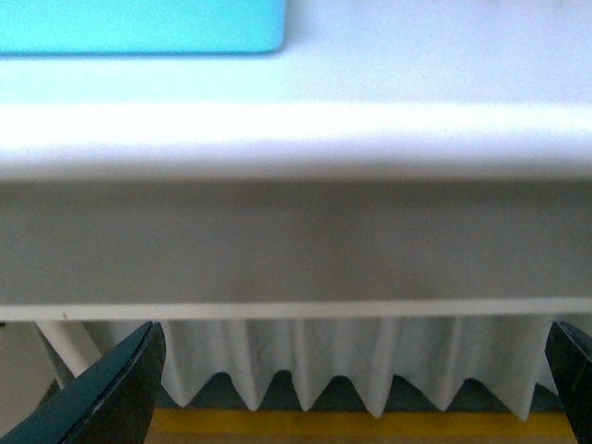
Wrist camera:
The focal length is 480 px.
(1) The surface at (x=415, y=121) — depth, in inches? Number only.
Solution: 7
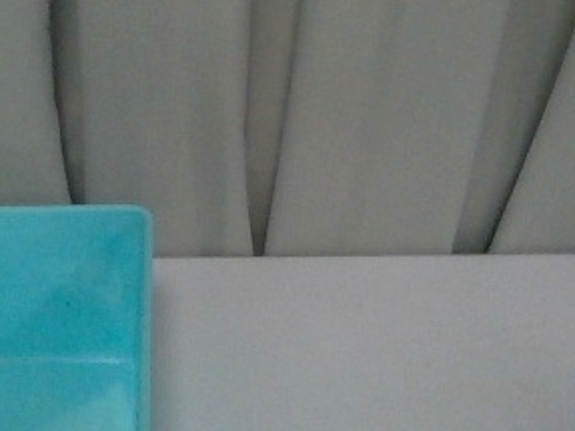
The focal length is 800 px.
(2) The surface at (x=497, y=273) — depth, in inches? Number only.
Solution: 23
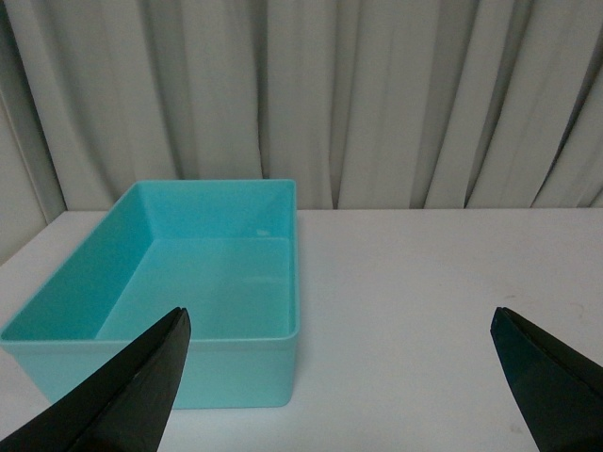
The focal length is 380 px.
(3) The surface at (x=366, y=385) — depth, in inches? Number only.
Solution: 15
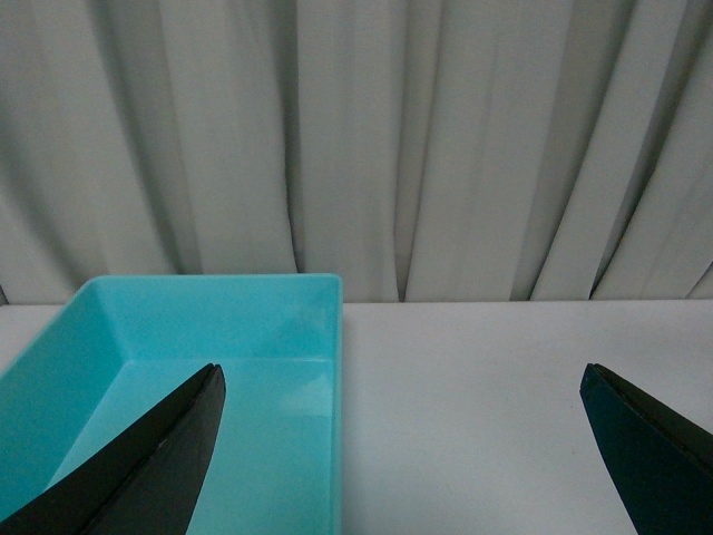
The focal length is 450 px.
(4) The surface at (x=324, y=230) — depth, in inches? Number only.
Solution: 20
